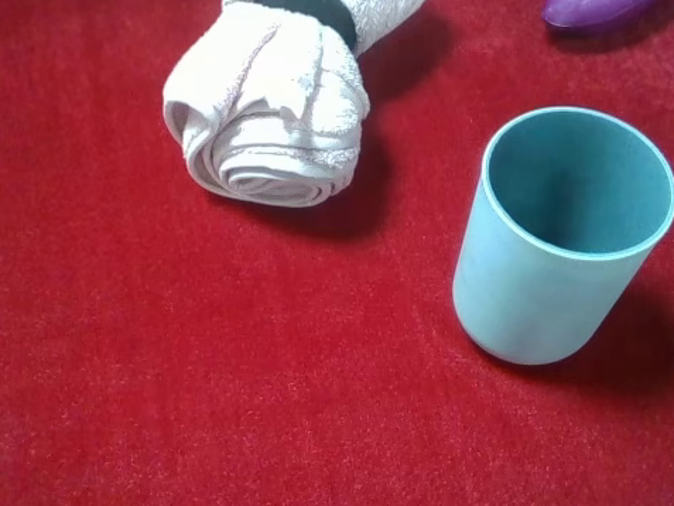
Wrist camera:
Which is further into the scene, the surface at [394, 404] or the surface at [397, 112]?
the surface at [397, 112]
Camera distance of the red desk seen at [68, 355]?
36.9 centimetres
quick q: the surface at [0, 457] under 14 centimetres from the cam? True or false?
false
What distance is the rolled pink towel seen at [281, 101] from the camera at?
35.5 centimetres
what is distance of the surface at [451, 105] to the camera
46.9 centimetres
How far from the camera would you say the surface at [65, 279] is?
39.3 centimetres
